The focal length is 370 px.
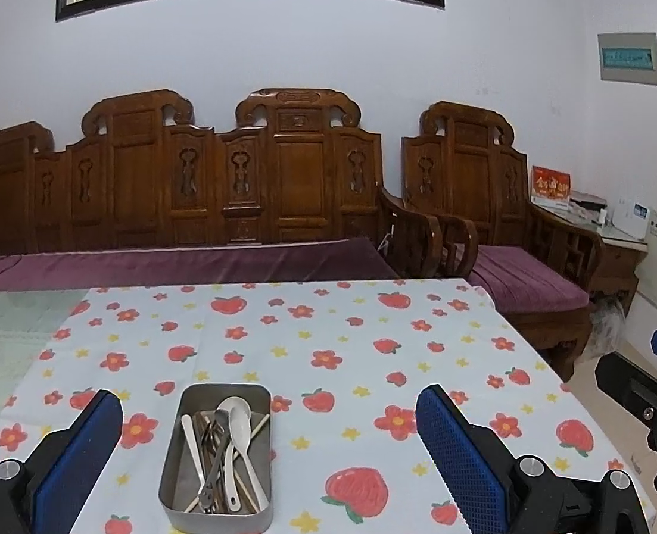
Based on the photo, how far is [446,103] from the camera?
1.52 metres

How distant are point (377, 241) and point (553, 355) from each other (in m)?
0.91

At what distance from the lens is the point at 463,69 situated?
149.1 centimetres

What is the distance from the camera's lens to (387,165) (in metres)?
1.61

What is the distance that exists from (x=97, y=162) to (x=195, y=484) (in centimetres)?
147.7

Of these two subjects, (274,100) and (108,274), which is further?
(274,100)

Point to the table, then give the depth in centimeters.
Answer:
(390, 346), 68.2 centimeters

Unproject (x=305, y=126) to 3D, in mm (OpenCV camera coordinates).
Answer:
(-80, -591, 1462)

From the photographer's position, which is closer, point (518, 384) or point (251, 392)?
point (251, 392)

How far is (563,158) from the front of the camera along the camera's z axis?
166.7 cm

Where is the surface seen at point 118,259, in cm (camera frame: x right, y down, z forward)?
(-81.4, -3.7, 126.6)

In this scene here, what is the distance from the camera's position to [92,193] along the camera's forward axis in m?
1.34

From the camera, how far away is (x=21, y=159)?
1.24 metres

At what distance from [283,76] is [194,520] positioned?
154.4 cm

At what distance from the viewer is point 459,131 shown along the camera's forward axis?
1560mm

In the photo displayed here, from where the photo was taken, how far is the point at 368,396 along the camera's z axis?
553 mm

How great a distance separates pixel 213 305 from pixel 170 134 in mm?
968

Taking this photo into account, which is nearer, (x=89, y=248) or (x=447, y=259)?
(x=447, y=259)
